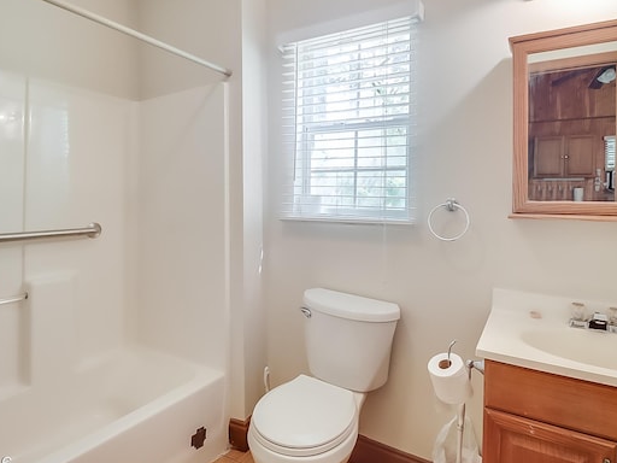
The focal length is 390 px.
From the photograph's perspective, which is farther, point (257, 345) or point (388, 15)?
point (257, 345)

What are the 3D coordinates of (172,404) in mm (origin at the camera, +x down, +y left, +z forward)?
(727, 572, 1610)

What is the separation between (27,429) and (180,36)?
208cm

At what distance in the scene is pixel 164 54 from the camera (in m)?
2.12

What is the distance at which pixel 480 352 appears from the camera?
3.70 feet

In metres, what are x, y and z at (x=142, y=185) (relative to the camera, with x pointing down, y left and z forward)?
(-0.27, 0.97, 2.21)

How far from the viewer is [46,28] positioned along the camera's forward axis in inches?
71.5

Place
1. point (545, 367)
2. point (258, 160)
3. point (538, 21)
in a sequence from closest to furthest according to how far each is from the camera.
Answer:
1. point (545, 367)
2. point (538, 21)
3. point (258, 160)

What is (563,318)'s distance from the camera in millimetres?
1396

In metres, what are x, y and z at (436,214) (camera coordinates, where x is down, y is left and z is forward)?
(-0.07, -0.53, 1.63)

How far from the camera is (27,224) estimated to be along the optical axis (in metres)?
1.75

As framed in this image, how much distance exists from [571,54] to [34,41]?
224 centimetres

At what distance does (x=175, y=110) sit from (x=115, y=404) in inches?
63.4

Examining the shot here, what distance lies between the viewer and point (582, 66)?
1320 millimetres

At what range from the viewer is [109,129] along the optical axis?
2.10 metres

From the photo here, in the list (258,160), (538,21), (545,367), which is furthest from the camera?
(258,160)

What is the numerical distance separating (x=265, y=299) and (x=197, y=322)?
0.38 metres

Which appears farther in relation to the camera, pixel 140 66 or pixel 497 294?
pixel 140 66

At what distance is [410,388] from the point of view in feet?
5.64

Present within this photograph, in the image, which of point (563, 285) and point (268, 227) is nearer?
point (563, 285)

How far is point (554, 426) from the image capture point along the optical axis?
106 cm

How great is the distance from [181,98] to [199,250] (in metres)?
0.82

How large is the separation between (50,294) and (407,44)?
2.00m
